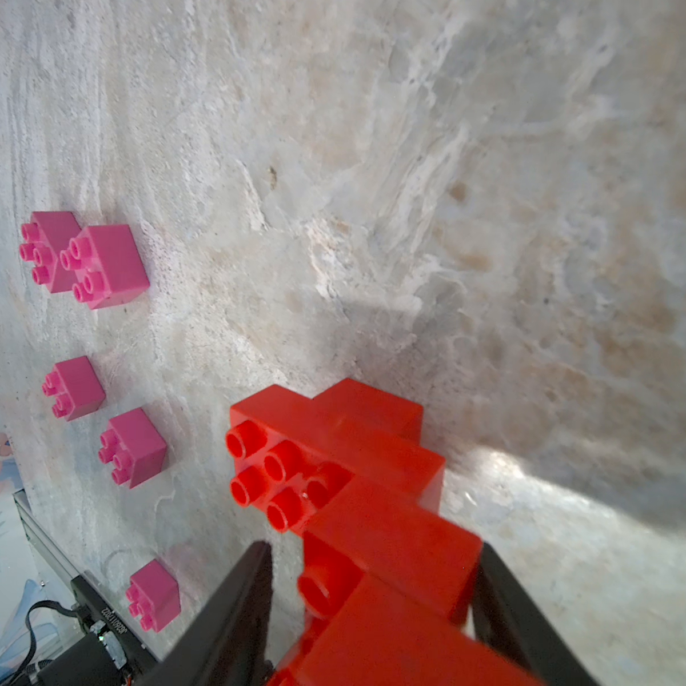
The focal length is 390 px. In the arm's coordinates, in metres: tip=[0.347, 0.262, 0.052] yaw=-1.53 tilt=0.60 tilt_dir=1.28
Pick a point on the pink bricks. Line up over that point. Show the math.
Pink bricks: pixel (133, 446)
Where the gripper would land: (445, 480)
Error right in the image ~ -0.188 m
Error up in the image ~ -0.041 m, ignoring height (the point only appears above the landing spot because of the viewpoint)
Image right, in the arm's axes = (cos(yaw), sin(yaw)) = (cos(-1.53), sin(-1.53)) = (0.041, -0.999)
Image up, in the arm's axes = (-sin(yaw), cos(yaw)) = (0.999, 0.041)
Move = error right * image right + error up * image up = -0.188 * (0.041, -0.999) + (-0.041) * (0.999, 0.041) = (-0.049, 0.186) m
Goal = tip + move = (0.347, 0.262) + (-0.049, 0.186) = (0.298, 0.448) m
Length of the move = sqrt((-0.049)**2 + 0.186**2) = 0.192 m
Already lined up (within 0.02 m)? 0.192 >= 0.02, so no
